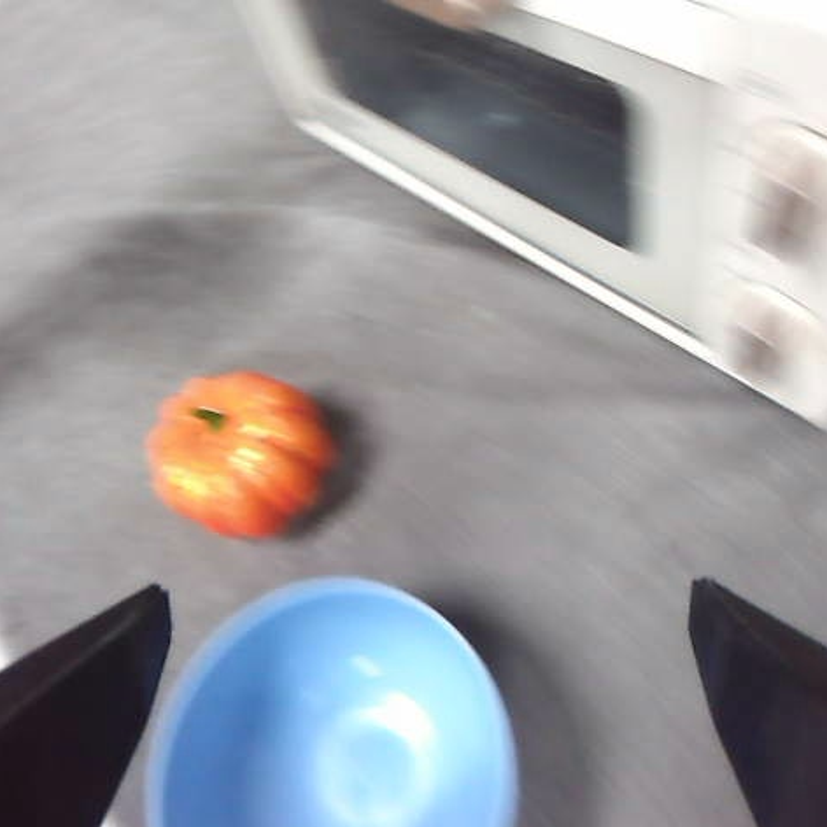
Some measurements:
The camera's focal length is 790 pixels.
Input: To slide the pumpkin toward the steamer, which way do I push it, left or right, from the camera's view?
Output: right
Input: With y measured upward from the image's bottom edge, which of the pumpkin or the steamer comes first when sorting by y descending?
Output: the steamer
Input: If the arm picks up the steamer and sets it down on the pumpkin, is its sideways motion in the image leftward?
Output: yes
